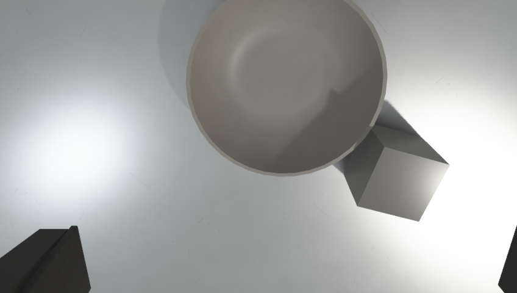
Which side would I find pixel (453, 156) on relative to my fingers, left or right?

right

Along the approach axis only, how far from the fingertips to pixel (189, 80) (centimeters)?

19.9cm

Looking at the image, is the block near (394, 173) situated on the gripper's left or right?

right

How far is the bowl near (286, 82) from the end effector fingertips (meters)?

0.230m

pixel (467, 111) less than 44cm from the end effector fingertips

yes

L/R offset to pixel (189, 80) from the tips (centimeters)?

5.5cm left

